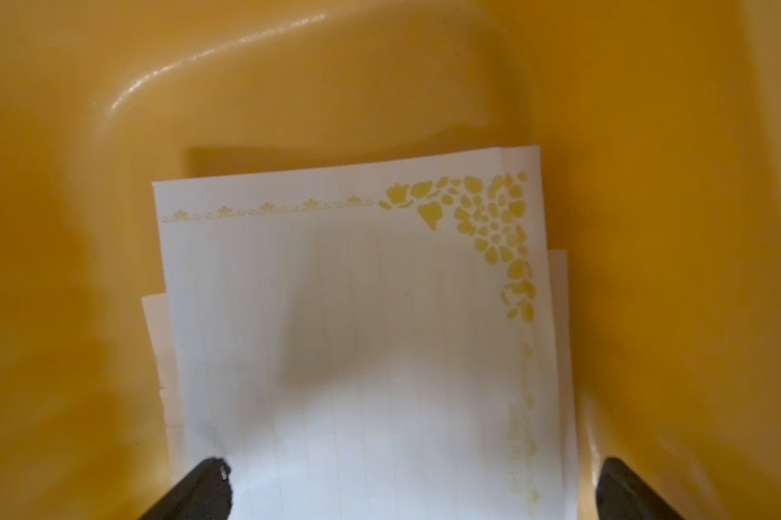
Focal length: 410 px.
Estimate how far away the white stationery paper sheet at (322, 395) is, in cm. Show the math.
True size ≈ 10.7 cm
Edge pixels: (181, 408), (556, 375)
Size in the image = √((556 - 181)² + (408 - 375)²) = 376 px
Depth = focal length · true size / size in the image = 410 · 10.7 / 376 = 11.7 cm
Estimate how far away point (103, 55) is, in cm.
10.8
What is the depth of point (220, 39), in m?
0.114
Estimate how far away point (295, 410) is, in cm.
11.8
